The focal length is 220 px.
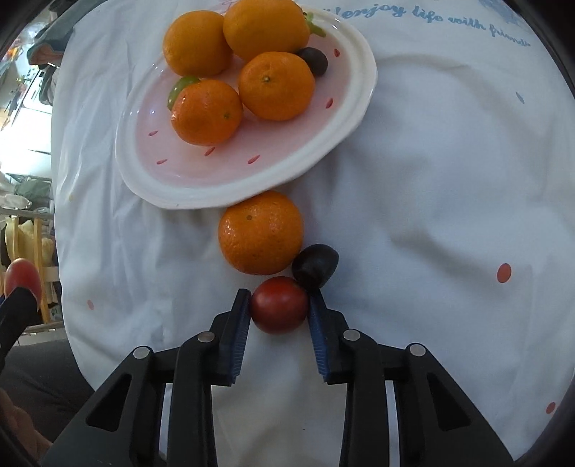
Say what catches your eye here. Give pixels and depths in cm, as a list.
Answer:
- dark plum [313, 60]: 10.5 cm
- mandarin [261, 232]: 9.8 cm
- small red tomato [279, 304]: 10.2 cm
- pink oval plate [230, 187]: 10.9 cm

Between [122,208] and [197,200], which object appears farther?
[122,208]

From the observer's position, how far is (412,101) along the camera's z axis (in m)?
0.093

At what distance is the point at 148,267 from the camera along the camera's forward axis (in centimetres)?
14.2

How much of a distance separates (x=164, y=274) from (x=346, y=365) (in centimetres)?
12.8

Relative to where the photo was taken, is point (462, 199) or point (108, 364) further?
point (108, 364)

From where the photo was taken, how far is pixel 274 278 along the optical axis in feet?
0.364

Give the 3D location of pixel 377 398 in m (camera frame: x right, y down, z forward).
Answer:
(0.028, 0.045, 0.046)

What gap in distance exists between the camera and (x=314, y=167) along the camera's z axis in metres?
0.113

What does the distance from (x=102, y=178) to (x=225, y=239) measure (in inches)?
6.57

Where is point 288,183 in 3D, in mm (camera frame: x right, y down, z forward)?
(5, -30, 116)

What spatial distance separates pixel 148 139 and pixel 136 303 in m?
0.133

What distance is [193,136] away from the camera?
0.367 ft

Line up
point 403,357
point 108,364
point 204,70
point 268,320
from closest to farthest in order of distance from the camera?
point 403,357
point 268,320
point 204,70
point 108,364

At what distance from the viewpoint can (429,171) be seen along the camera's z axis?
90 millimetres

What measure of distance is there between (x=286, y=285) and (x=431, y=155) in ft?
0.336

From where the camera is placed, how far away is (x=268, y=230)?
0.099 m

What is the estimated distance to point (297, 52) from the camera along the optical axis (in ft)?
0.344
